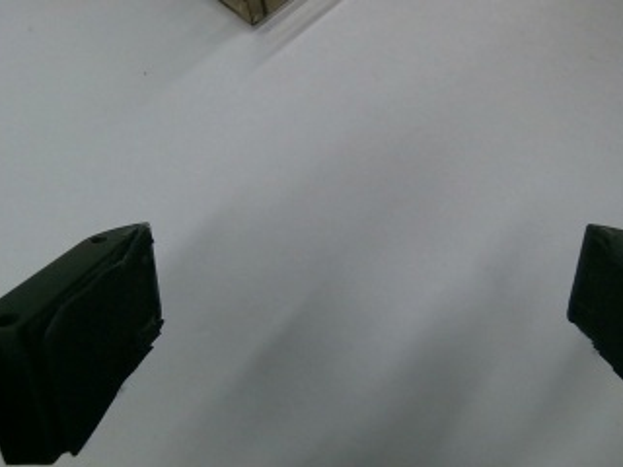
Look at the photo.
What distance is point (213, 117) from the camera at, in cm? 16.2 cm.
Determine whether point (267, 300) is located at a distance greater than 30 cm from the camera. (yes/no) No.
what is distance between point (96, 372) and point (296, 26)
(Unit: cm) 15.4 cm.
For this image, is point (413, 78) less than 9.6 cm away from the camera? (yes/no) No.
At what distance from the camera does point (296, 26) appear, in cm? 17.4 cm.
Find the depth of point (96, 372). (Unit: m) 0.069 m.
